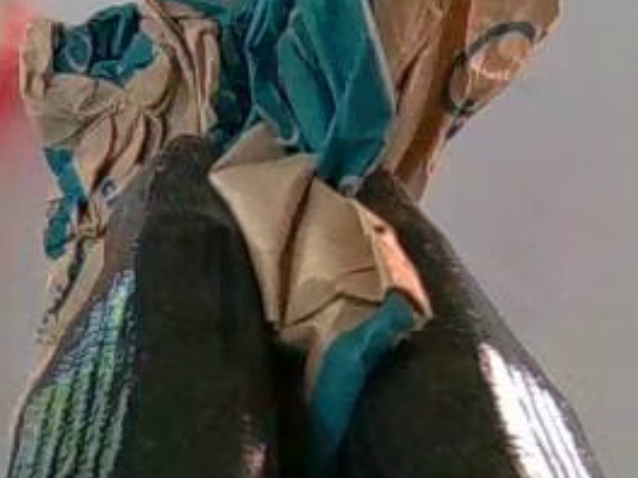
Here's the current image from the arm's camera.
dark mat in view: No.
depth to the surface at (320, 351) (millimetres): 66
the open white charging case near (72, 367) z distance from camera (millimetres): Open white charging case not visible.
